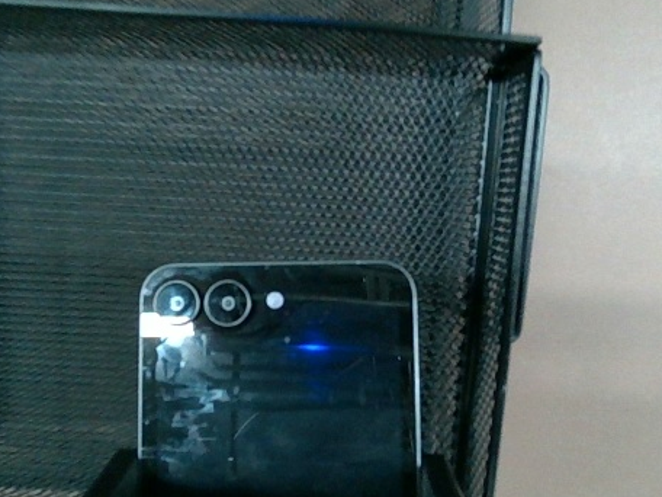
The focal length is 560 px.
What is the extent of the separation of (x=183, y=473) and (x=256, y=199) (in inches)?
6.97

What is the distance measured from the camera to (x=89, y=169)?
30.0cm

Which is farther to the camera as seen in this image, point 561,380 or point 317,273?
point 561,380

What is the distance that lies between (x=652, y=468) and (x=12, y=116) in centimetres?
41.7

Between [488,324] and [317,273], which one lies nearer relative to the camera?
[317,273]

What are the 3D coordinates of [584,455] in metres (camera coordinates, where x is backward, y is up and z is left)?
(-0.332, -0.124, -0.152)

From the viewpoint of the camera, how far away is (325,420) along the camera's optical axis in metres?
0.151

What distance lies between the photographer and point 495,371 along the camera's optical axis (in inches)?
6.93

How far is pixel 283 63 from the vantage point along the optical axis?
0.598 ft

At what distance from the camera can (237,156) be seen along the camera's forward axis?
301 mm

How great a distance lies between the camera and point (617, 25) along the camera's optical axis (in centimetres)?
30.6

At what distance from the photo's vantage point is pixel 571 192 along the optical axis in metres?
0.315

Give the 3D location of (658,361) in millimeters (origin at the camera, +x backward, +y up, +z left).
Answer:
(-326, -66, -191)

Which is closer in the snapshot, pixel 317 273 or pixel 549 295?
pixel 317 273

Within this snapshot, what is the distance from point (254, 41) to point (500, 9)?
8.0cm

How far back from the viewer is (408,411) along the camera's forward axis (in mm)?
152

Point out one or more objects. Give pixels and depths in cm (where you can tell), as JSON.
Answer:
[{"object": "mesh wall", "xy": [145, 108]}, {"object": "phone", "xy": [275, 413], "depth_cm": 15.1}]

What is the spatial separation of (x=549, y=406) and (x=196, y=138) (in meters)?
0.252
